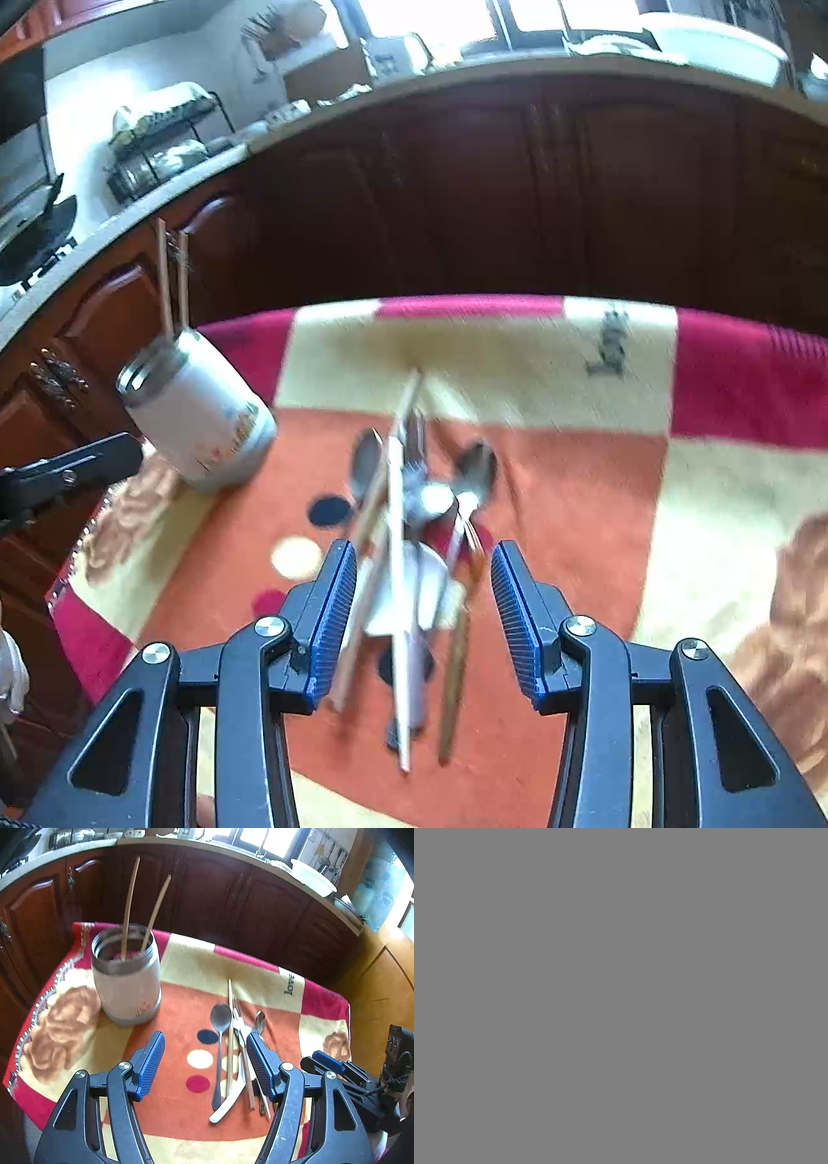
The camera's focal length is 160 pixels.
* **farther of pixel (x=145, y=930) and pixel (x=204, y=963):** pixel (x=204, y=963)
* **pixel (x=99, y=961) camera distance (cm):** 14.4
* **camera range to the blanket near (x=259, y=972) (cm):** 33.4
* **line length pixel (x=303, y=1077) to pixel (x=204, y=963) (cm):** 28.2
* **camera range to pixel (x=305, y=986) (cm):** 35.3
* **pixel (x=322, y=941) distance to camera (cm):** 84.3
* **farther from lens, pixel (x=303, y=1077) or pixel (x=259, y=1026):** pixel (x=259, y=1026)
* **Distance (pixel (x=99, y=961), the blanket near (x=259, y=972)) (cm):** 30.2
